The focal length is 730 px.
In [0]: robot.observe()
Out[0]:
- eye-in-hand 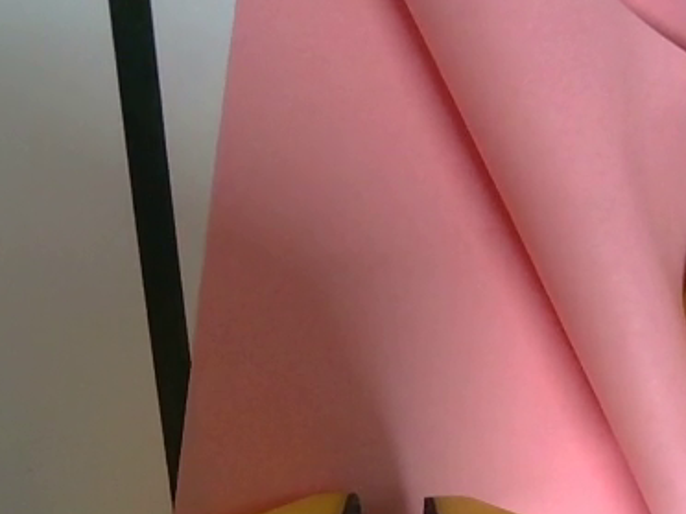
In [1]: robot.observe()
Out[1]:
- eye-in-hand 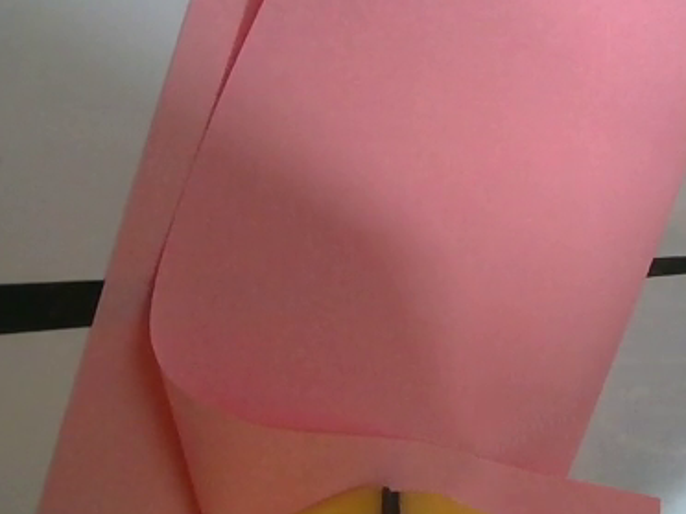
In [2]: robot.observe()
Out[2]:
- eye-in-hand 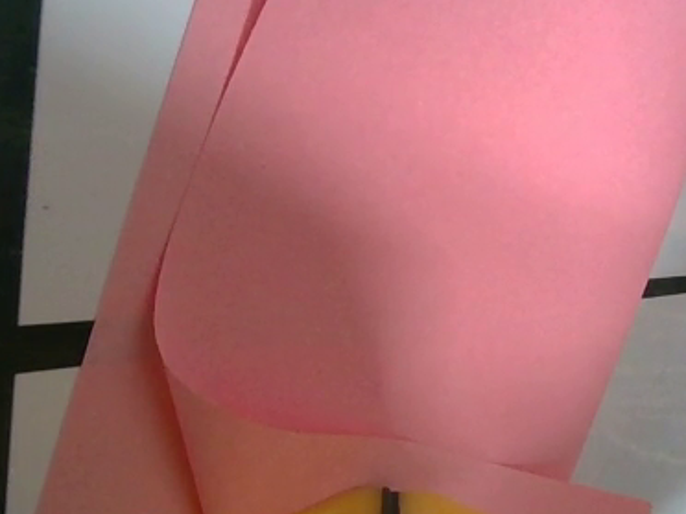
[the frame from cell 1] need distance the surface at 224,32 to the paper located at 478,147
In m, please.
The distance separating the surface at 224,32 and the paper located at 478,147 is roughly 0.041 meters.
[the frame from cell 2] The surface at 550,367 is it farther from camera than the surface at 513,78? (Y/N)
Y
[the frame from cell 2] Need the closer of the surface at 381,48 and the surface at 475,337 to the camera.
Of the surface at 381,48 and the surface at 475,337, the one in front from the camera's view is the surface at 381,48.
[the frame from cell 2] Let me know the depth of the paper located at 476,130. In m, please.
The range from the camera to the paper located at 476,130 is 0.094 meters.
